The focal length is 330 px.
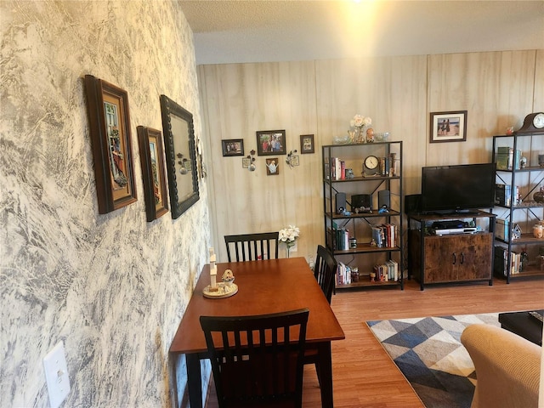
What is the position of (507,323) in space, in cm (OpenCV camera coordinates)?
(165, 84, 235)

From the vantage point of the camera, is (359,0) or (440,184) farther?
(440,184)

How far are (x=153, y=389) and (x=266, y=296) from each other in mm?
867

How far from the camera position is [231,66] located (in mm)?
3920

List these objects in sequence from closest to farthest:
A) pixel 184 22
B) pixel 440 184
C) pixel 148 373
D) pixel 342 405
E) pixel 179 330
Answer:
pixel 148 373 < pixel 179 330 < pixel 342 405 < pixel 184 22 < pixel 440 184

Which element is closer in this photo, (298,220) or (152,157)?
(152,157)

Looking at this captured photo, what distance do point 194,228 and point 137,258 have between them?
1217 mm

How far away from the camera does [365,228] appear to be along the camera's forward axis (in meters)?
4.22

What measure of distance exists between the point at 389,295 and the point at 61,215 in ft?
12.3

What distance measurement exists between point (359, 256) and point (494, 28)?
9.11ft

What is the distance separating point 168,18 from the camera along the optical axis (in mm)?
2055

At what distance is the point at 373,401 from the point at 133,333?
1.79 metres

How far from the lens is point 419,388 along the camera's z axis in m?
2.31

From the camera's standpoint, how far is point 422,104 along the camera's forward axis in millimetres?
4043

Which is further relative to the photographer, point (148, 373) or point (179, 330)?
point (179, 330)

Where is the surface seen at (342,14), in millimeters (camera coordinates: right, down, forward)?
(576, -1536, 2713)

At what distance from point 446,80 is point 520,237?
2103 mm

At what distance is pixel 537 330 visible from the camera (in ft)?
7.08

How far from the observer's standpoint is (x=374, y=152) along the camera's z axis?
406cm

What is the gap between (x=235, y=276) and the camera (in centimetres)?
245

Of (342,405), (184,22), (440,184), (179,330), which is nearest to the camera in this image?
(179,330)

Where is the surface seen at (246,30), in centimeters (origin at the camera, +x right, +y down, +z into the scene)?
(-23, -154, 296)

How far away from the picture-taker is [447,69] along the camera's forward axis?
13.1ft
